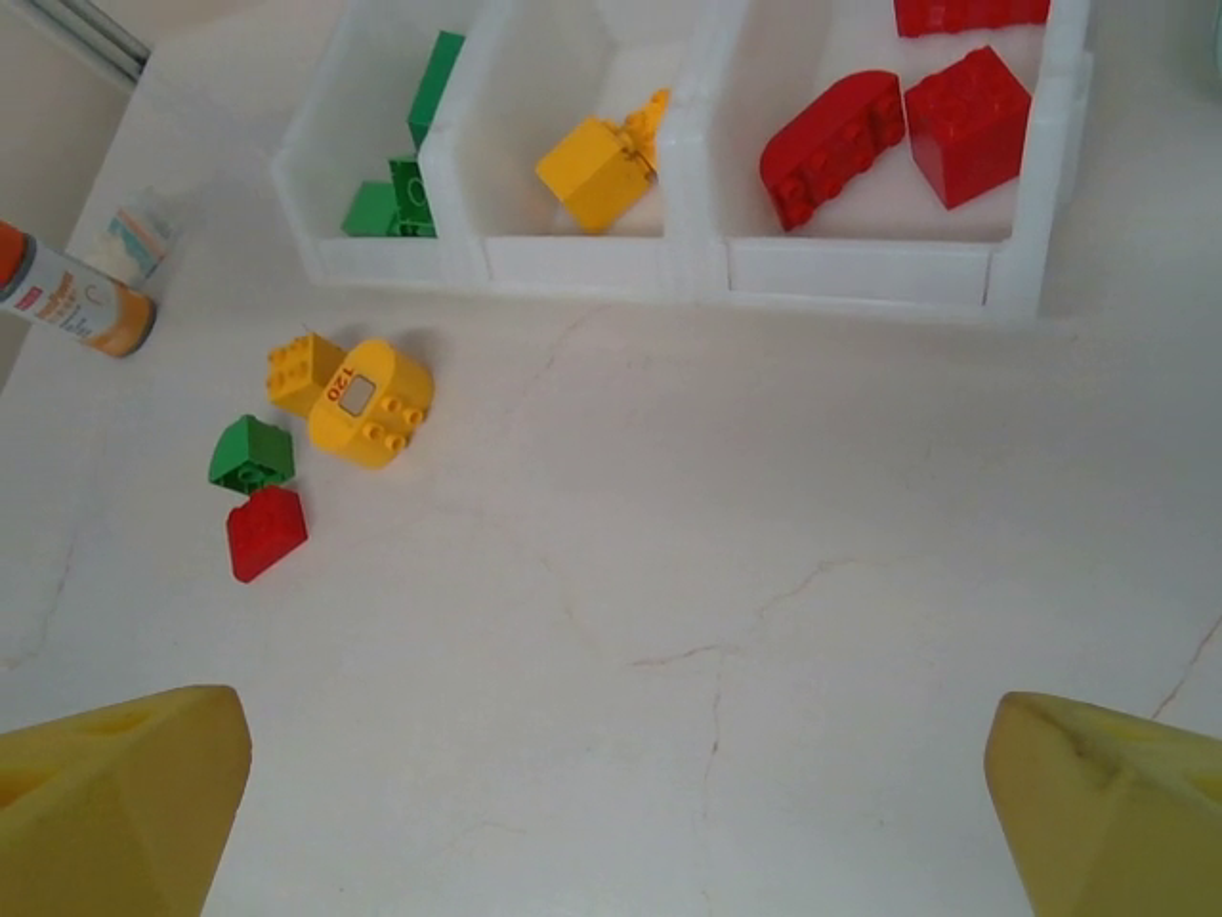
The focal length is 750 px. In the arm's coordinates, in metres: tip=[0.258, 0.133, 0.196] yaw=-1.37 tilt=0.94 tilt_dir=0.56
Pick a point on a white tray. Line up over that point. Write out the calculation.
White tray: pixel (545, 65)
Where the gripper would land: (859, 751)
Error right in the picture: about -0.102 m
Error up in the picture: about 0.310 m
Picture right, in the arm's axes = (cos(yaw), sin(yaw)) = (cos(-1.37), sin(-1.37)) = (0.199, -0.980)
Picture up, in the arm's axes = (-sin(yaw), cos(yaw)) = (0.980, 0.199)
Move = error right * picture right + error up * picture up = -0.102 * (0.199, -0.980) + 0.310 * (0.980, 0.199) = (0.284, 0.162) m
Goal = tip + move = (0.258, 0.133) + (0.284, 0.162) = (0.542, 0.295) m
Length of the move = sqrt(0.284^2 + 0.162^2) = 0.327 m
Lined up to begin with (within 0.02 m)? 0.327 >= 0.02, so no
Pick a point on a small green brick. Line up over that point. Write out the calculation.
Small green brick: pixel (252, 457)
Where the gripper would land: (859, 751)
Error right in the picture: about -0.289 m
Error up in the picture: about 0.146 m
Picture right, in the arm's axes = (cos(yaw), sin(yaw)) = (cos(-1.37), sin(-1.37)) = (0.199, -0.980)
Picture up, in the arm's axes = (-sin(yaw), cos(yaw)) = (0.980, 0.199)
Move = error right * picture right + error up * picture up = -0.289 * (0.199, -0.980) + 0.146 * (0.980, 0.199) = (0.086, 0.312) m
Goal = tip + move = (0.258, 0.133) + (0.086, 0.312) = (0.344, 0.445) m
Length of the move = sqrt(0.086^2 + 0.312^2) = 0.324 m
Lined up to begin with (within 0.02 m)? 0.324 >= 0.02, so no
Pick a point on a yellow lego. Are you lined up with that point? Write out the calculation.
Yellow lego: pixel (375, 402)
Where the gripper would land: (859, 751)
Error right in the picture: about -0.203 m
Error up in the picture: about 0.159 m
Picture right, in the arm's axes = (cos(yaw), sin(yaw)) = (cos(-1.37), sin(-1.37)) = (0.199, -0.980)
Picture up, in the arm's axes = (-sin(yaw), cos(yaw)) = (0.980, 0.199)
Move = error right * picture right + error up * picture up = -0.203 * (0.199, -0.980) + 0.159 * (0.980, 0.199) = (0.115, 0.231) m
Goal = tip + move = (0.258, 0.133) + (0.115, 0.231) = (0.373, 0.364) m
Length of the move = sqrt(0.115^2 + 0.231^2) = 0.258 m
Lined up (within 0.02 m)? 0.258 >= 0.02, so no
